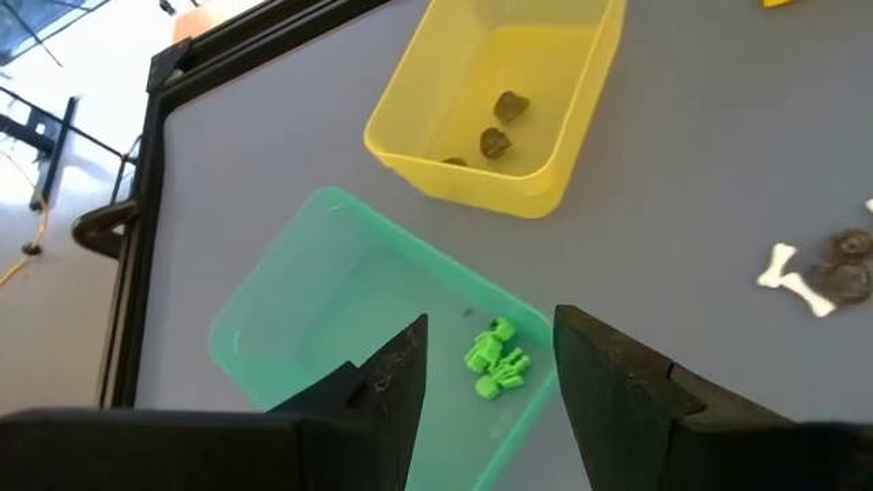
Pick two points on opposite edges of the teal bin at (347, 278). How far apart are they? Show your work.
Real size ≈ 18.7 cm
Opposite edges: (254, 270), (523, 437)
Size in the image = √((523 − 254)² + (437 − 270)²) = 317 px
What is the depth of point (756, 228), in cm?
24.1
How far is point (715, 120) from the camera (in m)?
0.272
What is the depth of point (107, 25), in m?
2.676
